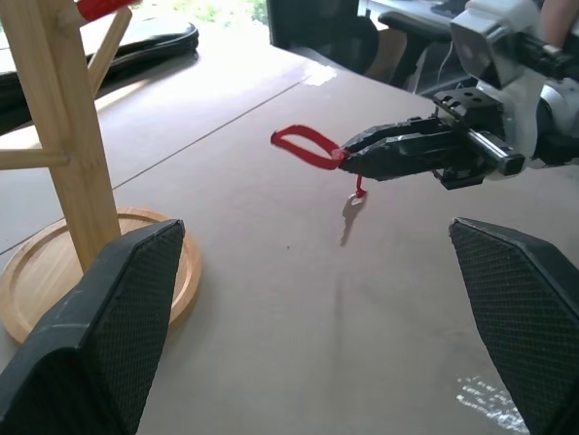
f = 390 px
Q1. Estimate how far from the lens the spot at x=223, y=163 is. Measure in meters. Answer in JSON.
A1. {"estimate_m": 0.395}

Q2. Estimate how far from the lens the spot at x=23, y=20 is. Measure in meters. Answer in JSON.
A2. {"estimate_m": 0.142}

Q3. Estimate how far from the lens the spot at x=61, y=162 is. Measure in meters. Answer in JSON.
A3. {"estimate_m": 0.185}

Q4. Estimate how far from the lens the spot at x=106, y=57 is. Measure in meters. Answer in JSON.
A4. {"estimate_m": 0.198}

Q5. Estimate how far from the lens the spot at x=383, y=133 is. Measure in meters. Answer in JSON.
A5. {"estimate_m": 0.245}

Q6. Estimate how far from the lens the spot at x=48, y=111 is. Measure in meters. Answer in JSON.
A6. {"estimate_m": 0.169}

